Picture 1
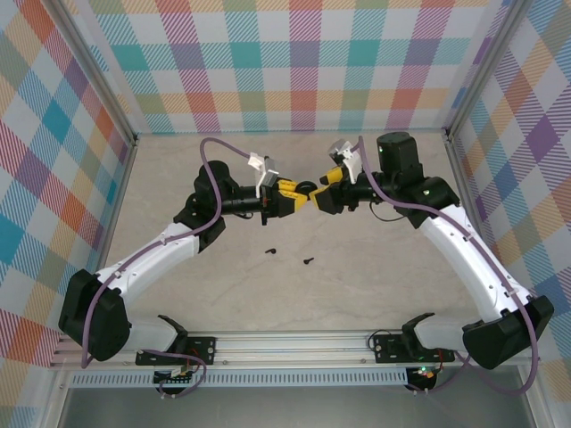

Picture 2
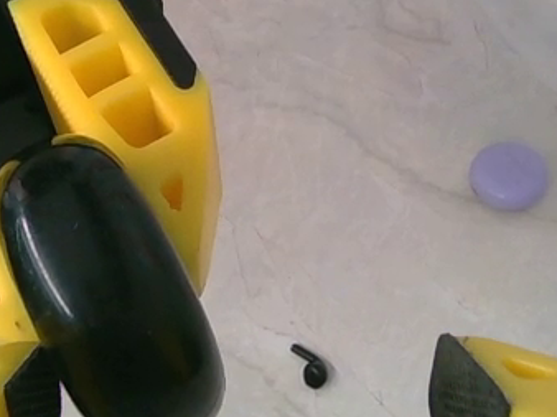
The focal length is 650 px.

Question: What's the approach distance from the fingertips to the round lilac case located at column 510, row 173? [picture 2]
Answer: about 0.315m

